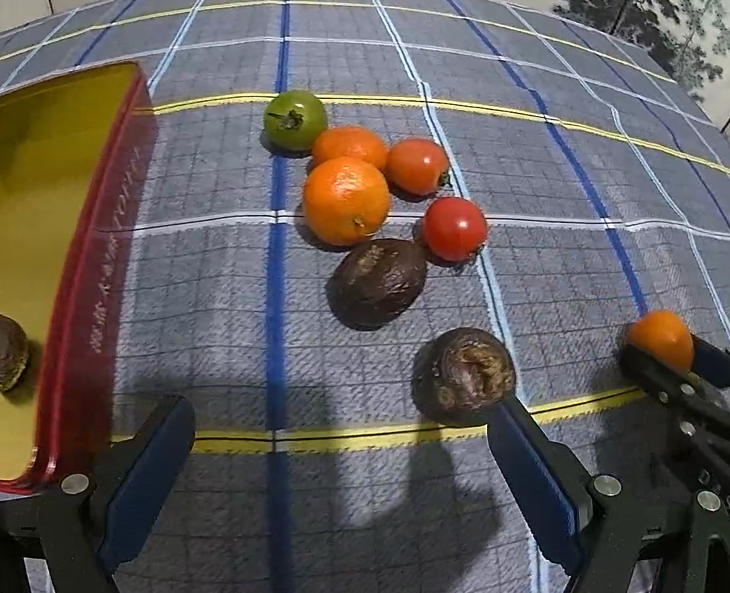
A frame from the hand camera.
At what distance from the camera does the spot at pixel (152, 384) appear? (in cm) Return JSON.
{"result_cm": 14.8}
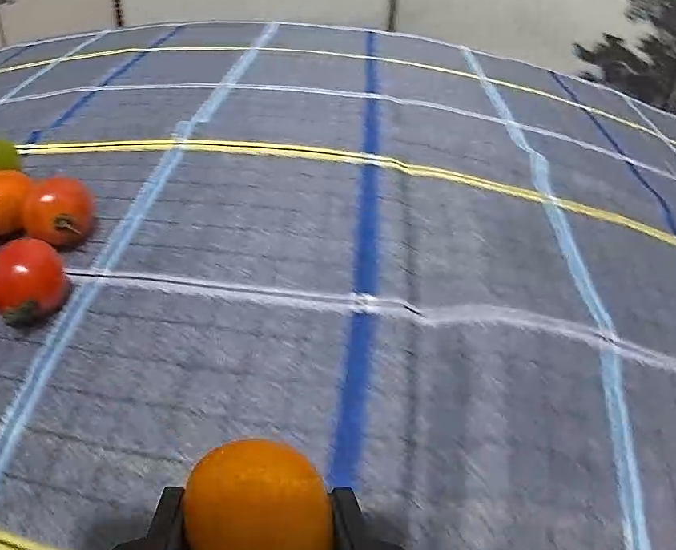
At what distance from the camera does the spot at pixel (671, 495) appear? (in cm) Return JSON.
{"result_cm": 13.2}
